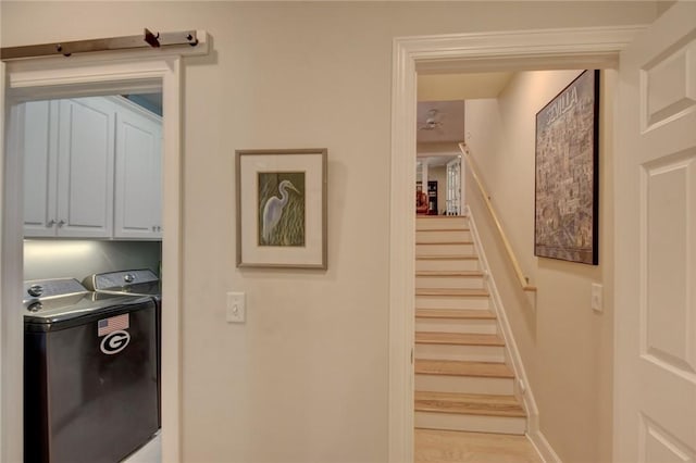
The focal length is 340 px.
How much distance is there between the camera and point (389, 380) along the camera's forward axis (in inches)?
51.4

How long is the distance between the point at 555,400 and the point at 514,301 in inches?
33.7

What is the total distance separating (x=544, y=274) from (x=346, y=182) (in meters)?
1.64

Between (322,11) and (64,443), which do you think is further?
(64,443)

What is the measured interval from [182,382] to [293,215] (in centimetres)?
81

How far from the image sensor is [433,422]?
8.09 ft

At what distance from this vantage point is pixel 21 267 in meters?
1.57

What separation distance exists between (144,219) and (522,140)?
3132 mm

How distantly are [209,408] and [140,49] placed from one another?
4.88ft

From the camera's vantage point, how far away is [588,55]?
126 centimetres

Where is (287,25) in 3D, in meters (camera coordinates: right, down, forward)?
(-0.24, -0.83, 1.37)

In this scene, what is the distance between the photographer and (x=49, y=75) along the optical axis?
1451 mm

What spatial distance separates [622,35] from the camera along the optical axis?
123 centimetres

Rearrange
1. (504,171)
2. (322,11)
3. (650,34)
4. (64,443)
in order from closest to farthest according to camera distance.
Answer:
(650,34) → (322,11) → (64,443) → (504,171)

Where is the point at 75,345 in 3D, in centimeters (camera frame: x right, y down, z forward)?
(-152, 63, 190)

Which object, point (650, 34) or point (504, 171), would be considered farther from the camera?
point (504, 171)

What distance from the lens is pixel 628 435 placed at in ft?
3.87

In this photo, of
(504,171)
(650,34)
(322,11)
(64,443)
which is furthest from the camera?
(504,171)

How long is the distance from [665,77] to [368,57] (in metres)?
0.96

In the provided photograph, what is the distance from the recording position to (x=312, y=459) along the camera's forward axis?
4.39 feet

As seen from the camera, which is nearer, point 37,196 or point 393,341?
point 393,341

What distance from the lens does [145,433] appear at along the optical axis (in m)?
2.37

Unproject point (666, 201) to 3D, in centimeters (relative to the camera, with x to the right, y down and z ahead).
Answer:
(96, -9, 102)
